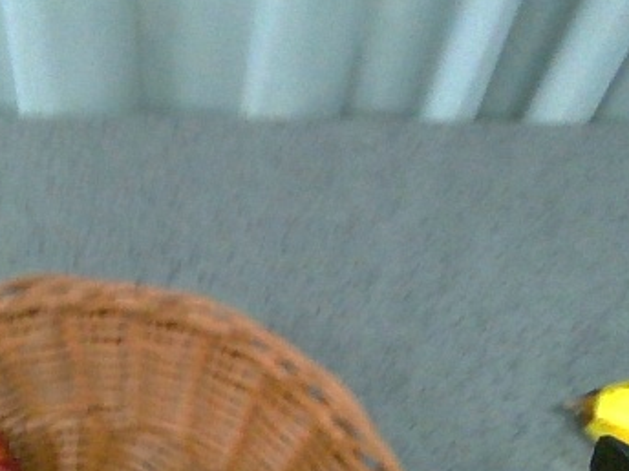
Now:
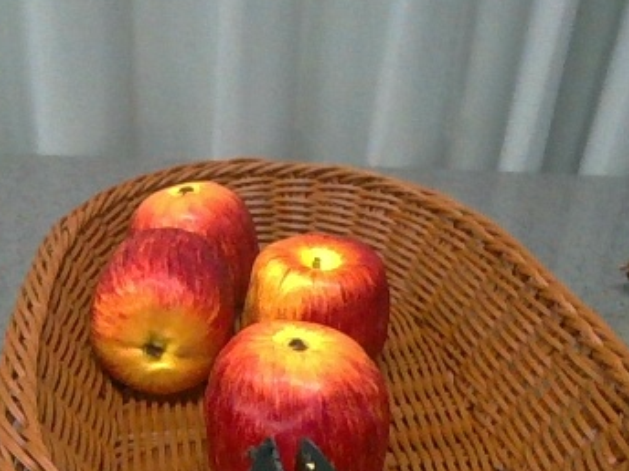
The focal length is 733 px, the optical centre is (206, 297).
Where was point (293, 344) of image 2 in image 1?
out of view
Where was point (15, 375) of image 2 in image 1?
out of view
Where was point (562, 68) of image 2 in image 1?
out of view
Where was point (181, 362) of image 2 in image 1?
out of view
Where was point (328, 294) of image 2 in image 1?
out of view
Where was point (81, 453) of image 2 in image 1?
out of view
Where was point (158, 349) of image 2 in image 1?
out of view
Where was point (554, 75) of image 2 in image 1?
out of view
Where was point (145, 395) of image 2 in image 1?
out of view
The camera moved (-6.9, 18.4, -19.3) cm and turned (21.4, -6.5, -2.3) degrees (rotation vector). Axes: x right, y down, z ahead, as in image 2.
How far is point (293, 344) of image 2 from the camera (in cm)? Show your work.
Match in image 1: out of view, so can't triangulate
Depth ~ 26.1 cm
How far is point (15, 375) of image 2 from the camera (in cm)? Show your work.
Match in image 1: out of view, so can't triangulate
Depth ~ 26.2 cm
